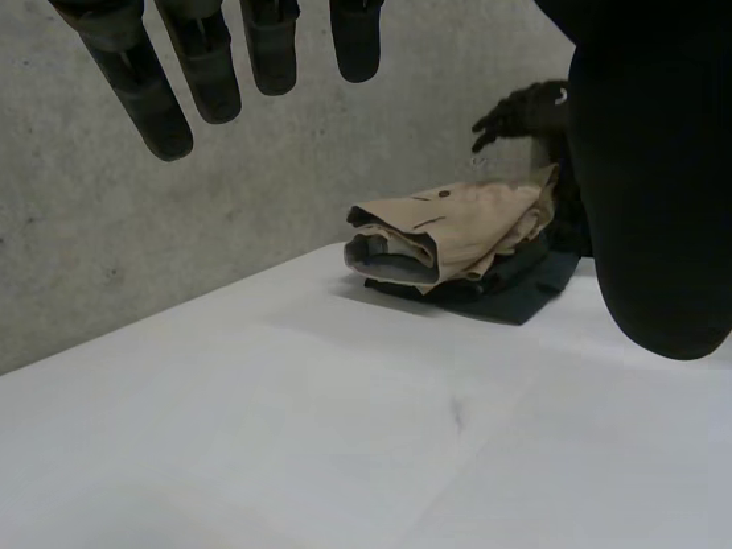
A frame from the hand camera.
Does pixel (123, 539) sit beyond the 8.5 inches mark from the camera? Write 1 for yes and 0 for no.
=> 1
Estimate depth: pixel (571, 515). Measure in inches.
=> Roughly 11.9 inches.
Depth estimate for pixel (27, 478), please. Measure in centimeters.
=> Roughly 40.2 centimeters.
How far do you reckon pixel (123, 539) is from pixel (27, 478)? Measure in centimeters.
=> Roughly 13.2 centimeters.
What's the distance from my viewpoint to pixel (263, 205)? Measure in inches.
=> Roughly 34.6 inches.
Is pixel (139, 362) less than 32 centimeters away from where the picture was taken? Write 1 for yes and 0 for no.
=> 0
